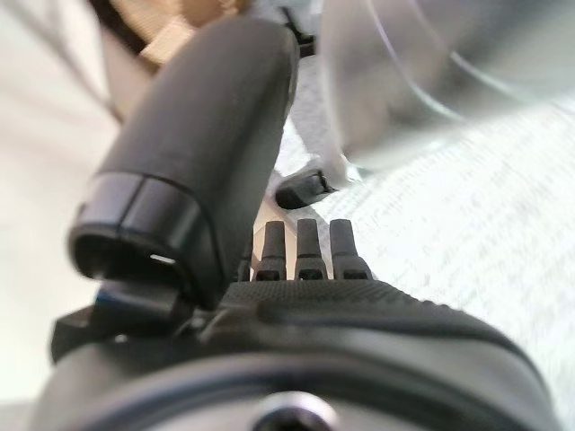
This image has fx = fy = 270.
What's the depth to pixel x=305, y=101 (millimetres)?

660

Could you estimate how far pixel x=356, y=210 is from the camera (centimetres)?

64.5

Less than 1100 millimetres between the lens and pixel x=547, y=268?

yep

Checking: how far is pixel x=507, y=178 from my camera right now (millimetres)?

593

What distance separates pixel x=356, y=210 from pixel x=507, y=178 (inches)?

12.8

